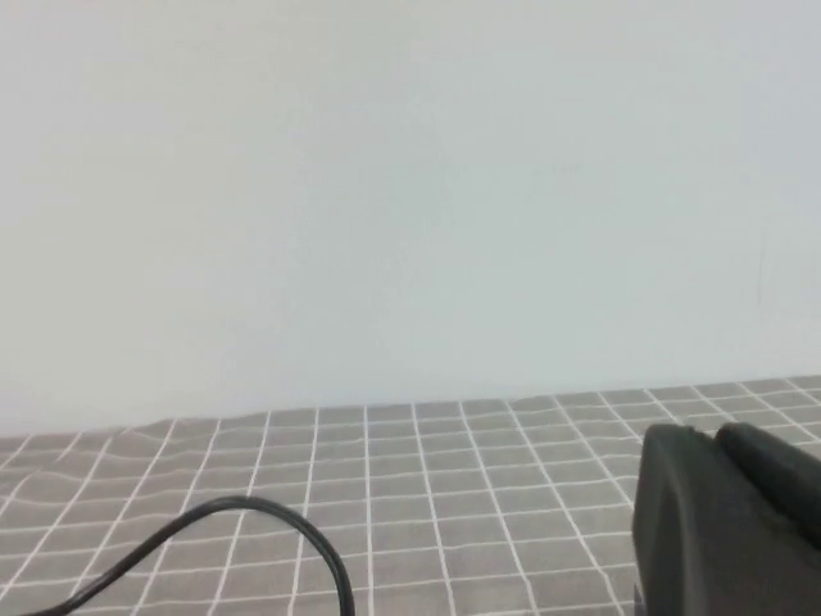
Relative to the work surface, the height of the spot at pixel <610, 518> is 0.0 inches.
